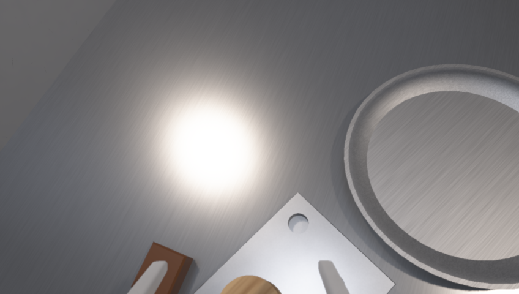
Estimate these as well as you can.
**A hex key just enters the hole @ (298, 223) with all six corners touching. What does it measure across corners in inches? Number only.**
0.6

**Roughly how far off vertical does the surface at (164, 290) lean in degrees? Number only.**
90

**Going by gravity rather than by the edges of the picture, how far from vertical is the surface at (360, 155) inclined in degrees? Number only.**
62

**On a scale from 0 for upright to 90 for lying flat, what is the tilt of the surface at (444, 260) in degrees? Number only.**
62

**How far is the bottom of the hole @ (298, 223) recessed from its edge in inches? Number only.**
0.3

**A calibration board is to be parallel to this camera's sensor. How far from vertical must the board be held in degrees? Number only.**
63

